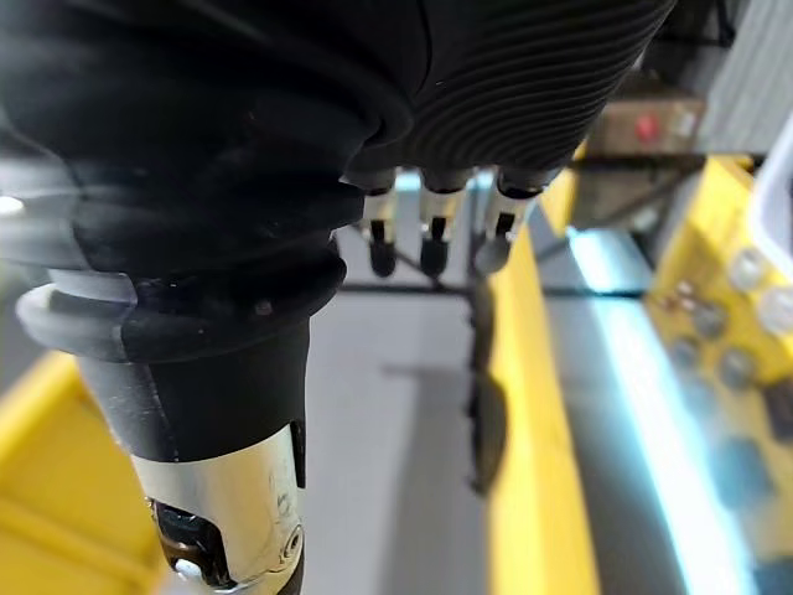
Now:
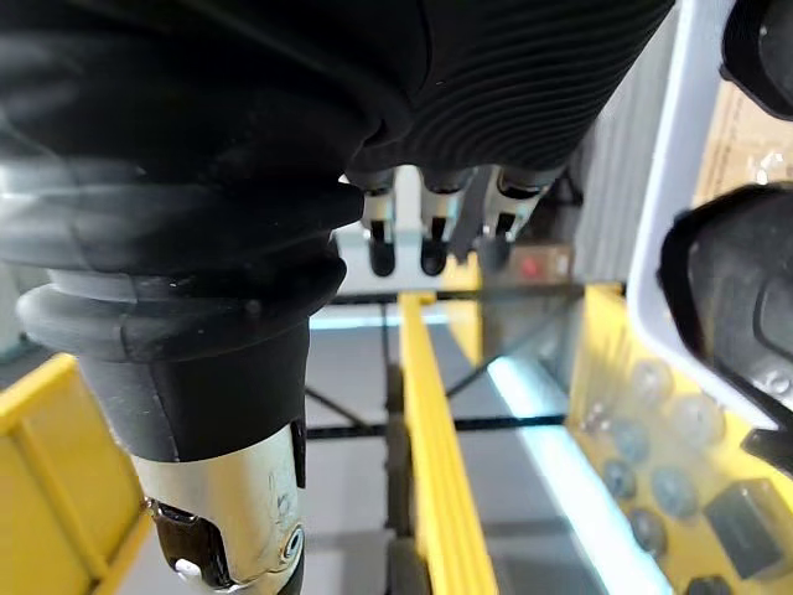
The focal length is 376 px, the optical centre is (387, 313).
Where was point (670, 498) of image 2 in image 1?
[733, 373]
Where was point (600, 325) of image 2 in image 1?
[711, 203]
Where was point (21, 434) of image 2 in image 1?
hidden
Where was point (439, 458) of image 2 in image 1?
[524, 322]
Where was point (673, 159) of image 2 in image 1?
out of view
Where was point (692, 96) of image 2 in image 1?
out of view
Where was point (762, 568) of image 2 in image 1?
out of view
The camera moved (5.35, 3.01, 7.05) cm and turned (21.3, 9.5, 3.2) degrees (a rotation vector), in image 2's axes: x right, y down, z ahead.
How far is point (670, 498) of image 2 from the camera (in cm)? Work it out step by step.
Match in image 1: (733, 373)
Lens distortion: small
Corrected for the turn = (733, 373) rotated by (-21.3, -9.5, -3.2) degrees = (671, 495)
Parallax in y = 495 - 498 = -3 px, too small to triangulate
Estimated depth ~ 70.9 cm
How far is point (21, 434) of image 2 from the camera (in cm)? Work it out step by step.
Match in image 1: hidden, so can't triangulate
Estimated depth ~ 56.7 cm
